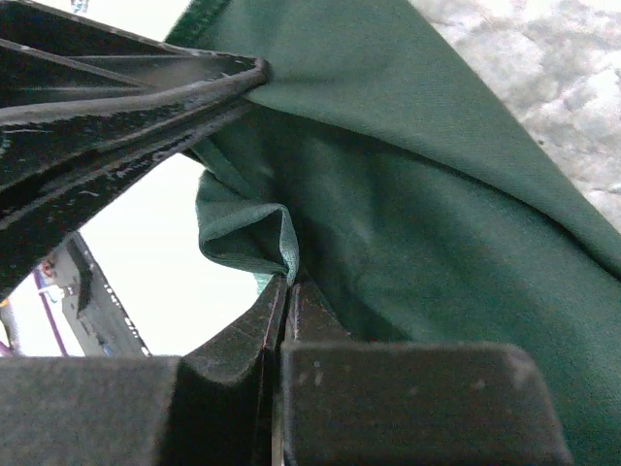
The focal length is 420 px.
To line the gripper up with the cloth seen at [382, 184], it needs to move 2.8 cm to the right.
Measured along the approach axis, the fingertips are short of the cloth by 1.1 cm.
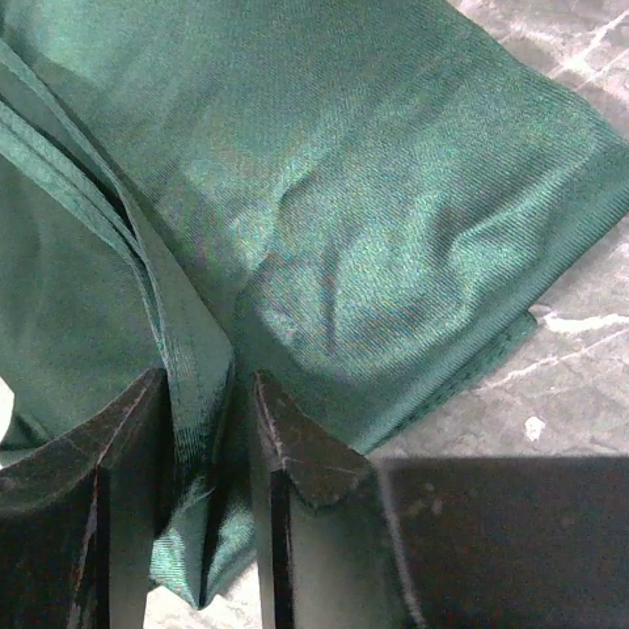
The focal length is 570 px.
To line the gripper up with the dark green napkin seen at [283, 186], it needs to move 2.0 cm to the right.
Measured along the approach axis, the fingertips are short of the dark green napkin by 4.0 cm.
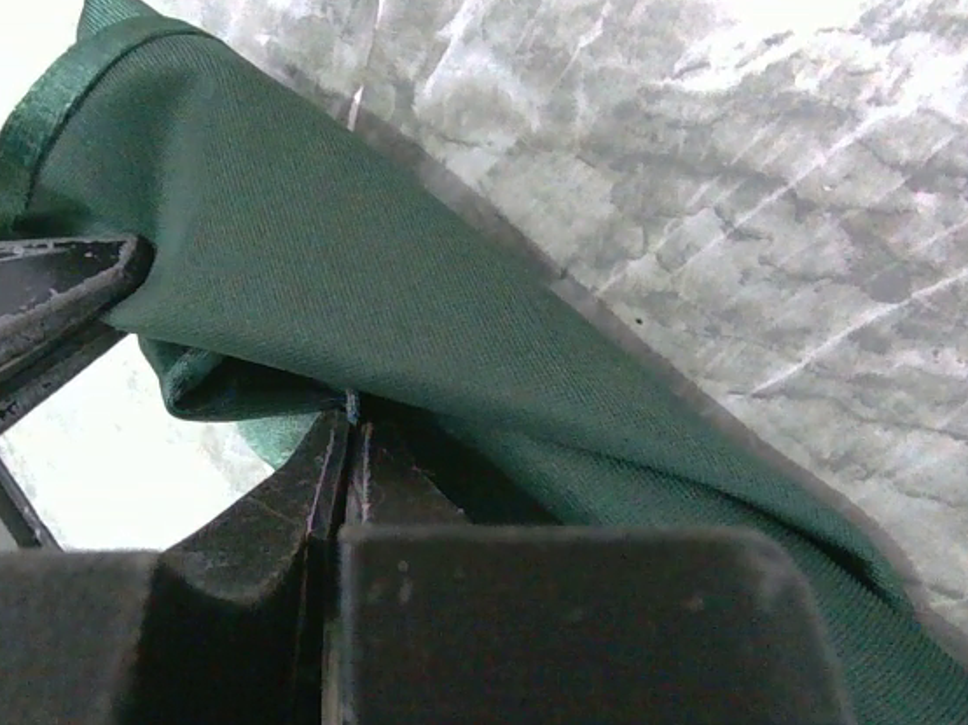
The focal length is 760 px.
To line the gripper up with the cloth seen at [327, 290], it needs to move 0.4 cm to the left.
